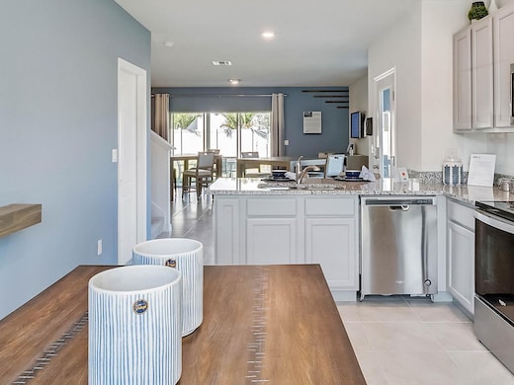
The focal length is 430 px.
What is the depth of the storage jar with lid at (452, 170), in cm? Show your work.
Edge pixels: (452, 156), (452, 185)
Actual size ~ 25.8 cm
Apparent size = 185 - 156 = 29 px
Distance = focal length * actual size / apparent size = 430 * 25.8 / 29 = 382.6 cm
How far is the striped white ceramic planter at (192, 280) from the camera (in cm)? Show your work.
Edge pixels: (183, 238), (183, 337)
Actual size ~ 21.7 cm
Apparent size = 337 - 238 = 99 px
Distance = focal length * actual size / apparent size = 430 * 21.7 / 99 = 94.3 cm
